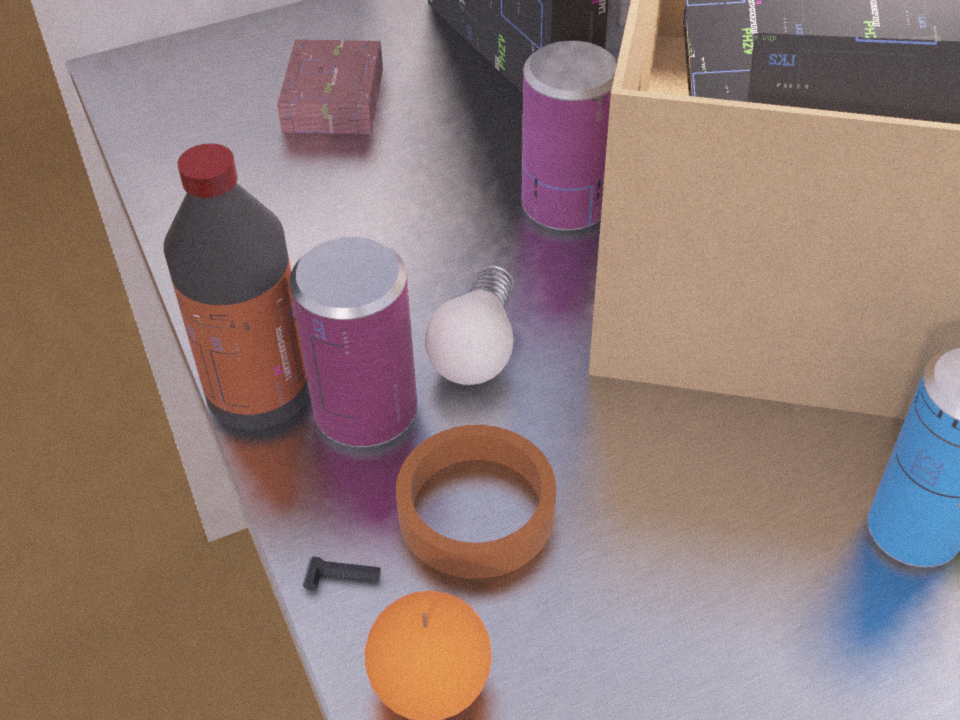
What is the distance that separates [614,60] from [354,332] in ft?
0.933

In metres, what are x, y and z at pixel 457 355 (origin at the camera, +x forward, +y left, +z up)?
(0.744, 0.014, 0.003)

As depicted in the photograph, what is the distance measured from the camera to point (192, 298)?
679 millimetres

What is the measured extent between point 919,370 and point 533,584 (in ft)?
0.873

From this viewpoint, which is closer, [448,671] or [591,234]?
[448,671]

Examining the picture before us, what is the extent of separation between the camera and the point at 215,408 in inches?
29.80

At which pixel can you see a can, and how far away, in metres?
[566,133], 0.810 metres

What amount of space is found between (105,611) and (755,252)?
110.3 cm

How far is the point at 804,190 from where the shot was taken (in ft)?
2.110

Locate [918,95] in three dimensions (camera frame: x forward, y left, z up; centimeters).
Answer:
(65.4, -23.8, 14.4)

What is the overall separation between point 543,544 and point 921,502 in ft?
0.681

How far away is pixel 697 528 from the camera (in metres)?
0.705

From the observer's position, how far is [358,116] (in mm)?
945

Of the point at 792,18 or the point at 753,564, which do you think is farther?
the point at 792,18

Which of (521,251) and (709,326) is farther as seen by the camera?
(521,251)

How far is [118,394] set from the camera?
1.749 m

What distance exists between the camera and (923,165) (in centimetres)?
61.7

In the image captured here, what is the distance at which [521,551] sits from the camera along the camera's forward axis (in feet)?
2.222
